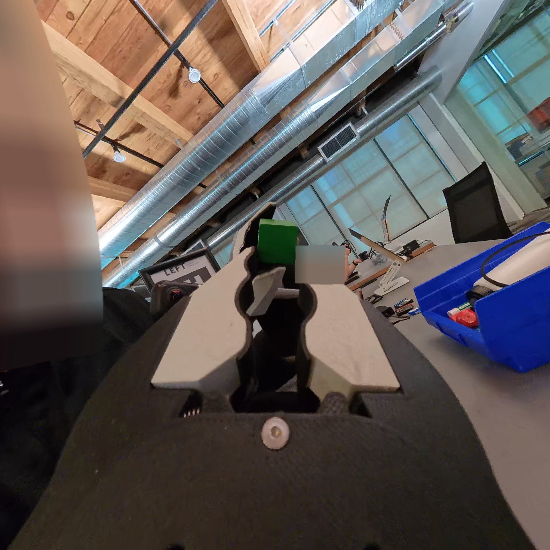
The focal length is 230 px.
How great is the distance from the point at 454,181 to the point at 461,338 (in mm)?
5439

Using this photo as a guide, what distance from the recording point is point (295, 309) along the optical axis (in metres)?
0.219

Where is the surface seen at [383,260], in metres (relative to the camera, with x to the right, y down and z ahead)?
(0.949, -0.123, 2.010)

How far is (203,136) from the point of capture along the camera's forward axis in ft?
8.750

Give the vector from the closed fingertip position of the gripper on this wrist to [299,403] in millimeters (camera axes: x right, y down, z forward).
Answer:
(35, 199, 178)

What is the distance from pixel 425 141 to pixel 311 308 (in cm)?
588.0

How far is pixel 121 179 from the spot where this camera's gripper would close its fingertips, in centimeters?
396.4

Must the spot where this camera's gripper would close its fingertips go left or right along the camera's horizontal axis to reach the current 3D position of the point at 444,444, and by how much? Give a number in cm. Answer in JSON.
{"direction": "right", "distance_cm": 3.8}

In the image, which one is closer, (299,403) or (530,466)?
(530,466)

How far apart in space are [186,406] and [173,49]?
2.597 metres

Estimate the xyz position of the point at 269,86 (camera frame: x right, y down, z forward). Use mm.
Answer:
(-62, -1982, 2432)

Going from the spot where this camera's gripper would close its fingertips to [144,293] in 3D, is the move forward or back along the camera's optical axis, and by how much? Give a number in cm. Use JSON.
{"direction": "forward", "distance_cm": 419.6}

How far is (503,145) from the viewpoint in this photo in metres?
3.821

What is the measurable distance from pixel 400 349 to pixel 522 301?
30.7 centimetres

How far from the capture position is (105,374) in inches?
11.96

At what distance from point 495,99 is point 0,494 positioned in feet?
20.228

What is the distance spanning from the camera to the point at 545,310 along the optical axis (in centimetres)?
26.0

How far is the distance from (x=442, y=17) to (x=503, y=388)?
471.3cm

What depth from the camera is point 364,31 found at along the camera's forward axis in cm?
235.9

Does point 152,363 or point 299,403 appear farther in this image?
point 299,403

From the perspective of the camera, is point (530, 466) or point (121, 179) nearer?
point (530, 466)

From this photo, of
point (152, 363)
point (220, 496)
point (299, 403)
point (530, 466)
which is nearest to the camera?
point (220, 496)

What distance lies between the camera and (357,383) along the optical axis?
6.3 cm

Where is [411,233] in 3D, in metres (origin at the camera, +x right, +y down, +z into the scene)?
(2.704, -0.822, 4.580)

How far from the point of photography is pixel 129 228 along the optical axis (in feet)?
10.549

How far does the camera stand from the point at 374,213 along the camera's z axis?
191.42 inches

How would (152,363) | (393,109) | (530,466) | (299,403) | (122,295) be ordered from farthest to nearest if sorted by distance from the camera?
(393,109) > (122,295) > (299,403) > (530,466) > (152,363)
